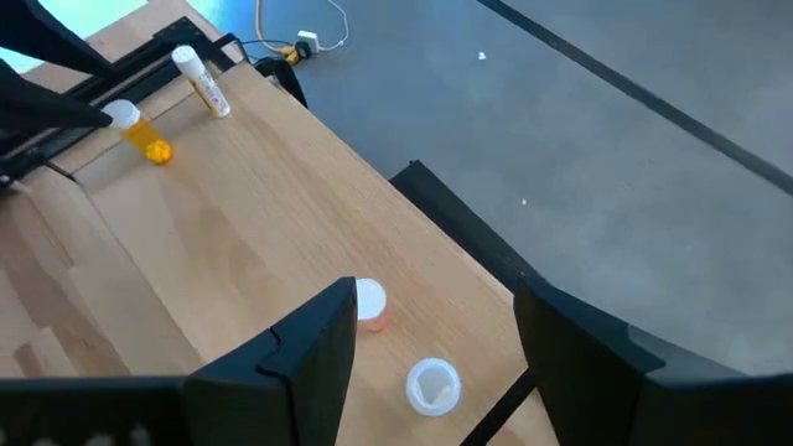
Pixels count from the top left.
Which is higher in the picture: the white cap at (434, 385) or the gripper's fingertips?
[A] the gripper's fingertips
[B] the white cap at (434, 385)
[A]
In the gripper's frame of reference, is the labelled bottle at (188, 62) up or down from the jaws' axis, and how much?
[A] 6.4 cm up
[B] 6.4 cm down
[A]
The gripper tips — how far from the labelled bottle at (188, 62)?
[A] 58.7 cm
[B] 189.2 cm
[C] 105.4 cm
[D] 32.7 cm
[D]
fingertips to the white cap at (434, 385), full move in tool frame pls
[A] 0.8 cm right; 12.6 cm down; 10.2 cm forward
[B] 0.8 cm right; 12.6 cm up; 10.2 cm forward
[A]
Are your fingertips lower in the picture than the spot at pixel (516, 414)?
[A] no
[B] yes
[A]
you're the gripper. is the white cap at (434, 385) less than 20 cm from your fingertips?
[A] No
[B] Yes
[B]
